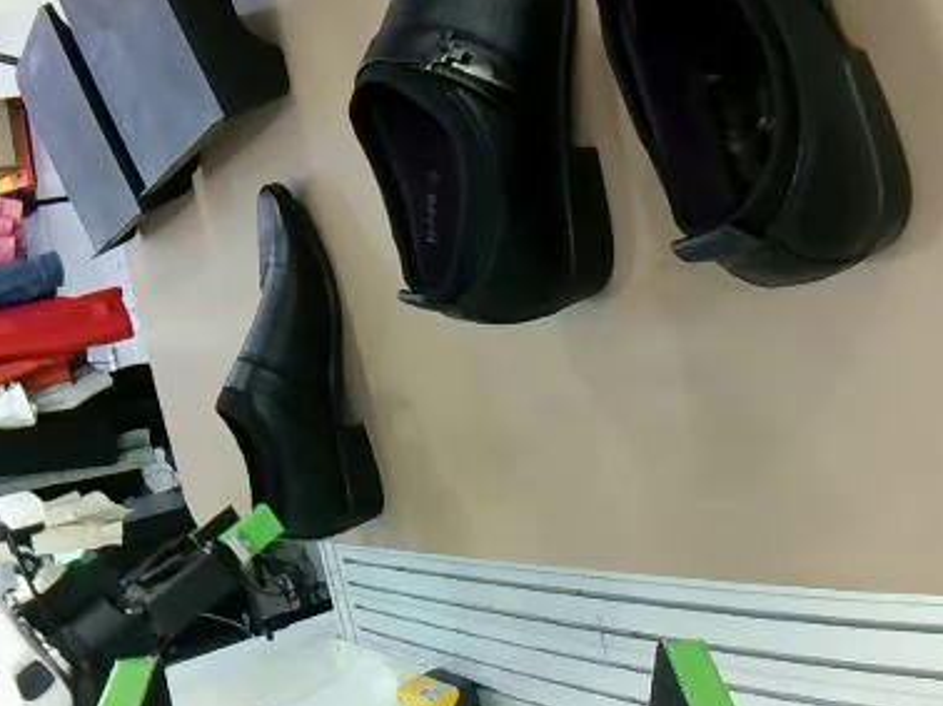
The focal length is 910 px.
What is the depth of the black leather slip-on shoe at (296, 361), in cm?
68.1
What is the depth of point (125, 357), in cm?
231.8
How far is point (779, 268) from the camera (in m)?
0.27
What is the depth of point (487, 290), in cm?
39.7
